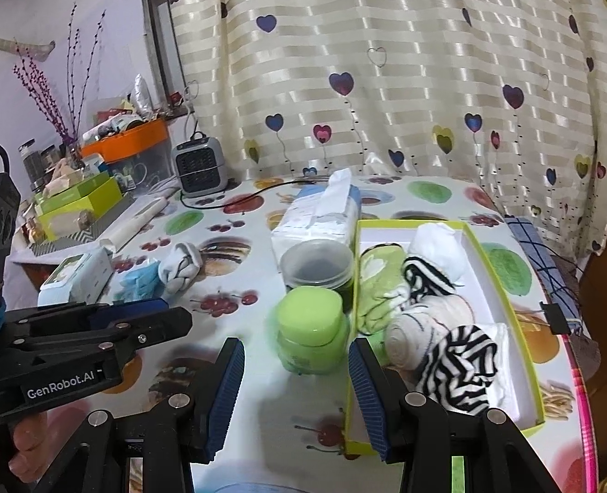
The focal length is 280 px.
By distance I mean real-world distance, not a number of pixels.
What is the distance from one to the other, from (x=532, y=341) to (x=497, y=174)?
0.597 metres

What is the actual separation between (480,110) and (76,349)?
2.555 ft

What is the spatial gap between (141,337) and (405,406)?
13.3cm

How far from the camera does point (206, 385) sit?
8.0 centimetres

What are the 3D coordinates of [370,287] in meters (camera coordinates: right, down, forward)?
(0.061, 0.036, 0.249)

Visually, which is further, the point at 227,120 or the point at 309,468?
the point at 227,120

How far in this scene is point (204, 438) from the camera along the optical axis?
5.9 cm

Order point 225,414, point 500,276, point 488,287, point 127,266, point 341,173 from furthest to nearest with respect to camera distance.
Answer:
point 127,266
point 341,173
point 500,276
point 488,287
point 225,414

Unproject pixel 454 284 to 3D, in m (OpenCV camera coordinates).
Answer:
(0.172, 0.039, 0.289)

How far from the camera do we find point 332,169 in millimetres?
726

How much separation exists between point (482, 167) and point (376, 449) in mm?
744

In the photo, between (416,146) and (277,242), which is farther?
(416,146)

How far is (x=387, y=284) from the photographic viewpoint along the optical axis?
9.12 inches

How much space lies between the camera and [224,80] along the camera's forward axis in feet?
2.058

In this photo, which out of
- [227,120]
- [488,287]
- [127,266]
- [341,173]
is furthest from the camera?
[227,120]

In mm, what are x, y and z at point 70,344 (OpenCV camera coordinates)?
(-106, 42, 90)

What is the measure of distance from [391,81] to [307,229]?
0.510 meters

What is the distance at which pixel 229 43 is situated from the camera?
581 mm

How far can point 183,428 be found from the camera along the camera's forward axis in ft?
0.205

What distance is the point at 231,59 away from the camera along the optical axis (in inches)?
23.93

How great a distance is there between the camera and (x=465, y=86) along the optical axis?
51.2 centimetres

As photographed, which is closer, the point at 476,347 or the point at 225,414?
the point at 225,414

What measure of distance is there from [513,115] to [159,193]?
1.022 meters
